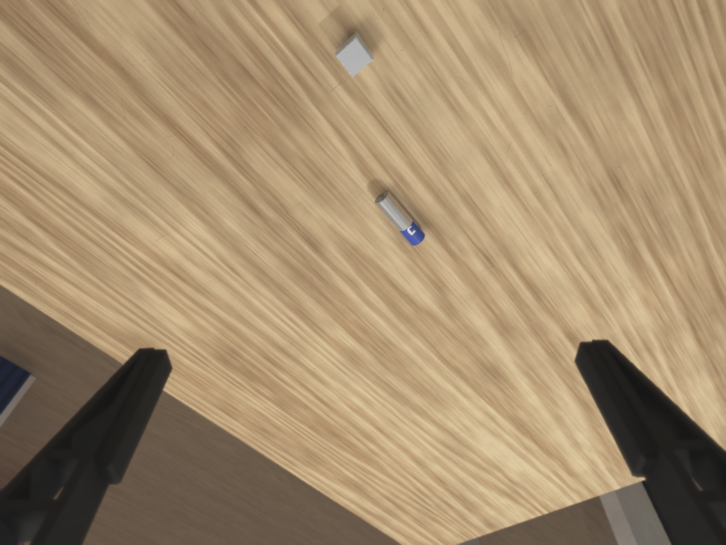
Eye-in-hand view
the point at <49, 205> depth (from camera) (centimeters) ... 39.8
depth to the point at <699, 199> (centimeters) ... 38.6
shallower of the cube @ <354, 55> and the battery @ <399, 218> ... cube
the point at <58, 187> z distance from camera (centimeters) ... 38.8
